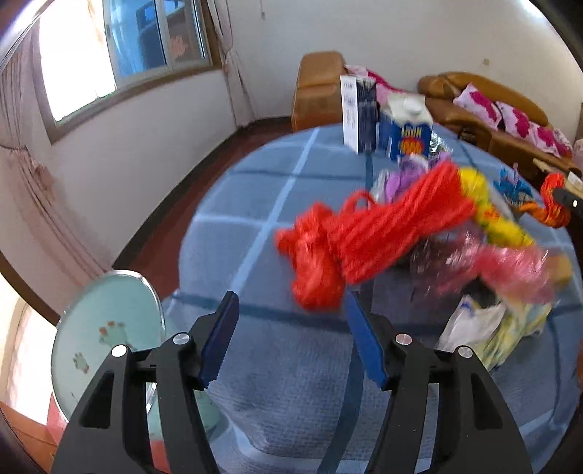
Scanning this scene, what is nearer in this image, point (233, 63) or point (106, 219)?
point (106, 219)

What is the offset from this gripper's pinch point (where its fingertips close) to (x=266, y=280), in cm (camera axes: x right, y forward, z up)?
(-2.1, 5.5, 0.0)

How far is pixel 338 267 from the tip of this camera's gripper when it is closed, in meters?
0.04

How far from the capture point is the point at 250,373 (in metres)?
0.13

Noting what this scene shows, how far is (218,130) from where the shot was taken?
6.322ft

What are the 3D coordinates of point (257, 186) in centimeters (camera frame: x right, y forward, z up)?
(-4.7, 29.3, 7.1)

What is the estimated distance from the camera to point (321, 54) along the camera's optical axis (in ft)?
3.78

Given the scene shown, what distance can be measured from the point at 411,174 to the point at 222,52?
249.6 centimetres

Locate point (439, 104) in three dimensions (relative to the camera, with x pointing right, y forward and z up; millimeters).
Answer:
(1292, 1375, 1179)

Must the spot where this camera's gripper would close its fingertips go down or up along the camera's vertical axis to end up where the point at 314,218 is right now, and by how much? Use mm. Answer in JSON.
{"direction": "up", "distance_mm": 50}

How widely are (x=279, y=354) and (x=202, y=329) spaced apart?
7.5 cm

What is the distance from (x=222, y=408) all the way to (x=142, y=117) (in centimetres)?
156.1

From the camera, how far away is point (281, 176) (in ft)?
1.02

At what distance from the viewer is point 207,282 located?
0.19 metres

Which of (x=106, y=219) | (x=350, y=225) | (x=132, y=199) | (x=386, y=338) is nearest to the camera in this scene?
(x=386, y=338)

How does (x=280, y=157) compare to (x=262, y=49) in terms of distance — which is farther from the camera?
(x=262, y=49)

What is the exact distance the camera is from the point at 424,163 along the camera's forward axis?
0.18m

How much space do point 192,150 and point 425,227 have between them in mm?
1884

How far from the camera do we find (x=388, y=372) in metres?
0.06

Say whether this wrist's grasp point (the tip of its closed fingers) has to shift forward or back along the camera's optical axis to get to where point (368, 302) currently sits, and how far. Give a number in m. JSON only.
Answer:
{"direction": "forward", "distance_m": 0.035}

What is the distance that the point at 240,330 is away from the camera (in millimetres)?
153

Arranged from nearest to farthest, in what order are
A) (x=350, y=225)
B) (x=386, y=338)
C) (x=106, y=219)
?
(x=386, y=338) < (x=350, y=225) < (x=106, y=219)

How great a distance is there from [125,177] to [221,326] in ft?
4.53

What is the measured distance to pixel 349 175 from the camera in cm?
30.2

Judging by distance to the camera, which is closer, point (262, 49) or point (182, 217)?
point (182, 217)

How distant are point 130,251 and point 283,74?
7.255 feet

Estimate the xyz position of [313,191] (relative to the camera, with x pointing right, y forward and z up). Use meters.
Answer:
(0.027, 0.279, 0.060)
